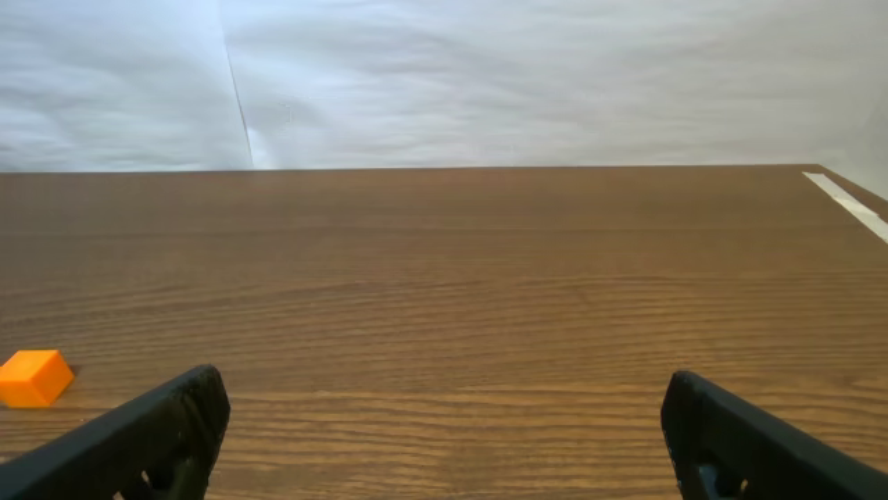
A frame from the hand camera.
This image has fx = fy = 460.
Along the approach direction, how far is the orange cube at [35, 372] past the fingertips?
about 14.3 centimetres

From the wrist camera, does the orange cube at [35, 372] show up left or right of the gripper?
left

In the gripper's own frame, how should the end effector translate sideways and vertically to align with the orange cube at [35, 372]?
left by 26.6 centimetres / down by 13.1 centimetres

